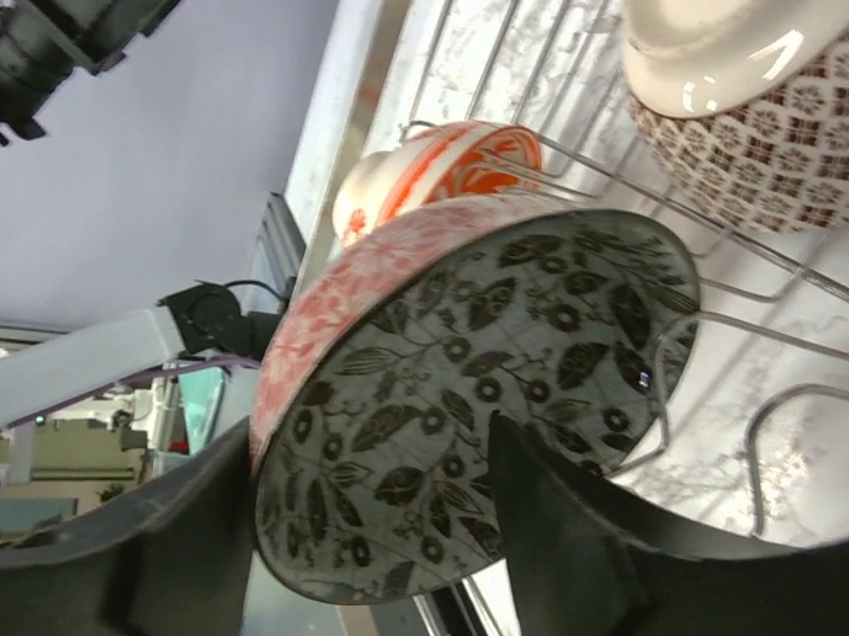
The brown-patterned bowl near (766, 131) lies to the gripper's right.
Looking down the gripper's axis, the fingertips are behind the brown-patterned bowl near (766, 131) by 5.5 cm.
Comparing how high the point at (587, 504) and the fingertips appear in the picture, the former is lower.
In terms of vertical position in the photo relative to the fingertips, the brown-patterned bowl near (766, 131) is further up.
